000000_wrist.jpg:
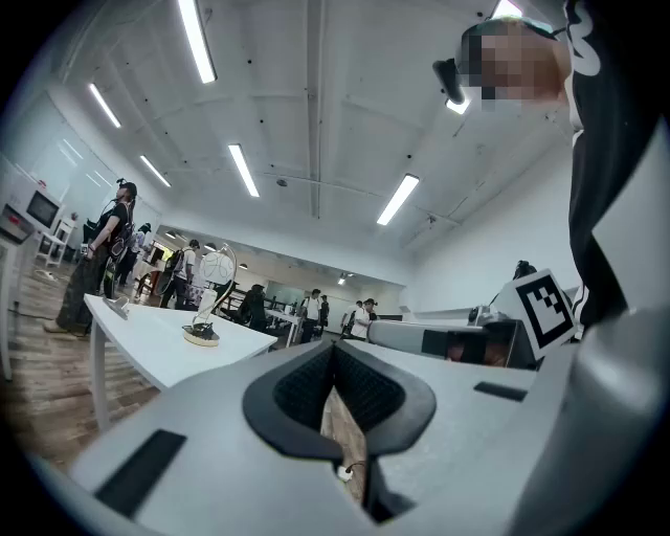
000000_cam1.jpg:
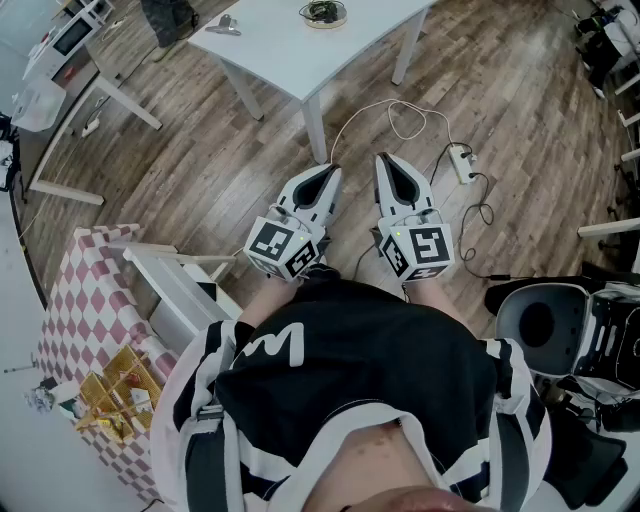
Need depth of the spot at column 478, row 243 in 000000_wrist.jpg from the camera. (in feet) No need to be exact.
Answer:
7 ft.
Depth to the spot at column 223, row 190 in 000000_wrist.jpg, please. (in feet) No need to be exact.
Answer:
13 ft.
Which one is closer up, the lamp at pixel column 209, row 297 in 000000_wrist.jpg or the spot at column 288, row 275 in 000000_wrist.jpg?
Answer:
The lamp at pixel column 209, row 297 in 000000_wrist.jpg.
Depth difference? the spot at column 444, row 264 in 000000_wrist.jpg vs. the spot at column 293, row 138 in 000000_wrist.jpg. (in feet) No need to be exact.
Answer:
2 ft.
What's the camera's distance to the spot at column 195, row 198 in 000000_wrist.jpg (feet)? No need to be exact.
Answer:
13 ft.
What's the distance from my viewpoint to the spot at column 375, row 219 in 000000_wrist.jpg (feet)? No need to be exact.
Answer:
12 ft.
